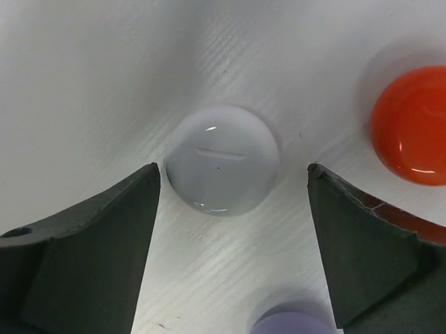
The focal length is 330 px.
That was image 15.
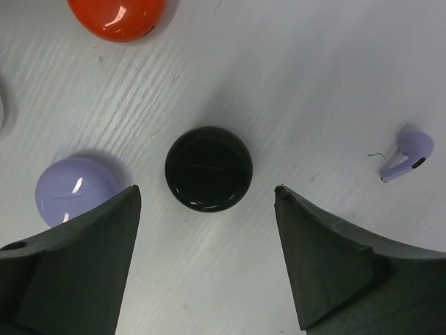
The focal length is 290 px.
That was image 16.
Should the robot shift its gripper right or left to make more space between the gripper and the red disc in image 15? left
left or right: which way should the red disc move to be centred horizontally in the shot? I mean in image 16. right
